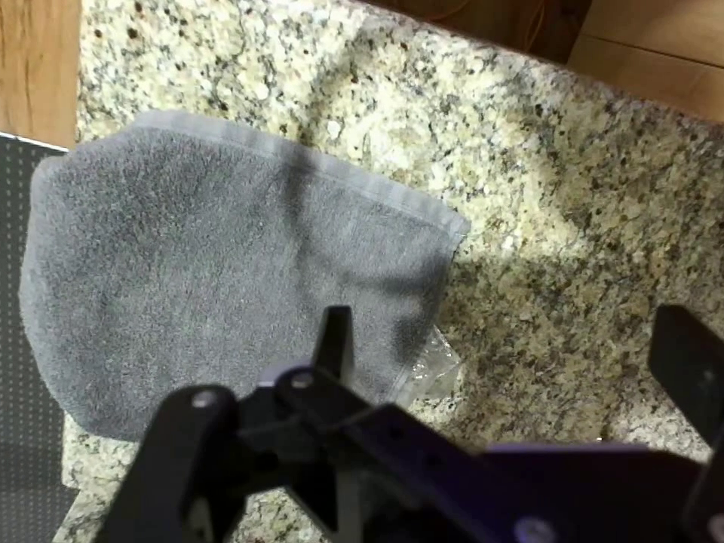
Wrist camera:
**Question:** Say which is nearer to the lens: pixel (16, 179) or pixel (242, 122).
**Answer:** Pixel (242, 122)

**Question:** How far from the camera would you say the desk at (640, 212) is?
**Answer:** 43.9 cm

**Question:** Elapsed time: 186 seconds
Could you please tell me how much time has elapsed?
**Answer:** 186 seconds

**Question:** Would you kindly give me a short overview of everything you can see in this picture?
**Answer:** A grey cloth lies on a speckled stone-like countertop, with a small piece of clear, shiny plastic showing at its edge. Dark gripper parts cover the bottom and right side of the view. Wood-coloured surfaces appear in the upper corners, and a dark dotted surface is at the left edge.

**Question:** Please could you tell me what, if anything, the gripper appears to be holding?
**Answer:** Nothing that can be seen

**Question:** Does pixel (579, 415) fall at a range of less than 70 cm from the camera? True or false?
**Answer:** True

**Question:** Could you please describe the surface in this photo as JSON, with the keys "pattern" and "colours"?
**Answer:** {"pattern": "speckled, granite-like", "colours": ["beige", "brown", "black"]}

